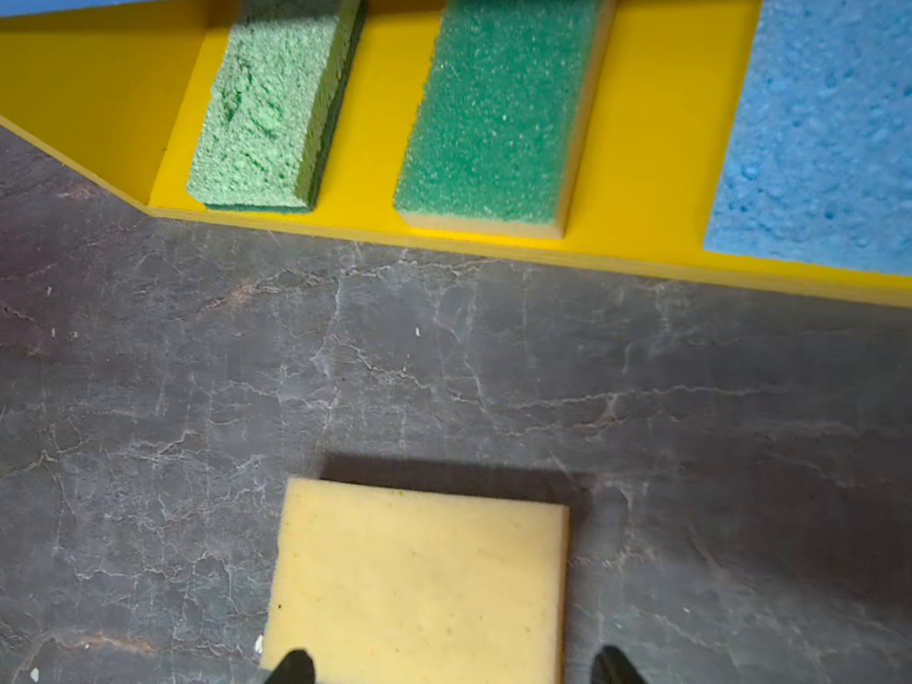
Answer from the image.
The arm nudges the dark green sponge at 504,97 directly toward the light green sponge at 273,97. In which image direction does the dark green sponge at 504,97 move, right or left? Return JSON. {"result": "left"}
Going left to right through the image, is the dark green sponge at 504,97 the first of the light green sponge at 273,97 and the dark green sponge at 504,97 you would count? Return JSON. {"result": "no"}
A curtain is raised over the photo from its bottom edge. Which of the tan sponge at 424,601 or the dark green sponge at 504,97 gets covered first? Return JSON. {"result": "the tan sponge"}
